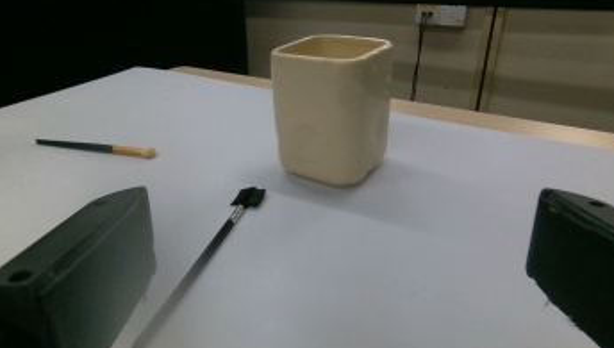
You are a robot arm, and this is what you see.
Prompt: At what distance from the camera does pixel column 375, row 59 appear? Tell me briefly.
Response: About 292mm.

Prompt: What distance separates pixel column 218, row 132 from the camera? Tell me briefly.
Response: 447mm from the camera.

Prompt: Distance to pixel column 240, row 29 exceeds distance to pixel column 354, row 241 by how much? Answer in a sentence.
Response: Depth difference is 1179mm.

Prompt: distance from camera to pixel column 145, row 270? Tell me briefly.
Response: Estimated at 83mm.

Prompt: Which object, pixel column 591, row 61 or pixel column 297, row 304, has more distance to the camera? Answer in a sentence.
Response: The farther one is pixel column 591, row 61.

